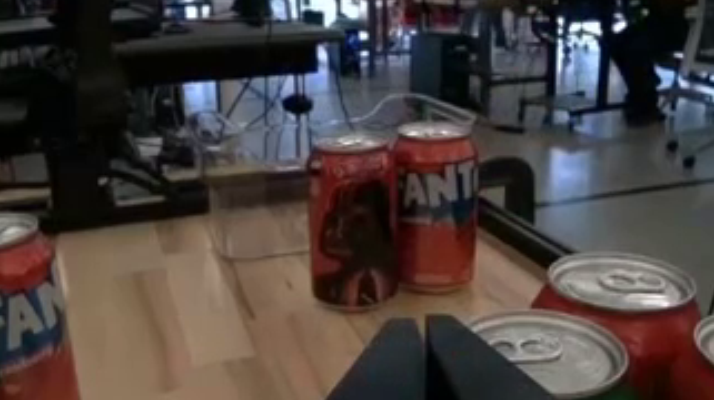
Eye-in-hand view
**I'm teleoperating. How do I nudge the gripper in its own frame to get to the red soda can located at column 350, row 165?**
1 mm left, 81 mm down, 384 mm forward

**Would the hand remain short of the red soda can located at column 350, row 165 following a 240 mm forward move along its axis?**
Yes

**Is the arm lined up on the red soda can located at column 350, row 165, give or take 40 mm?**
No

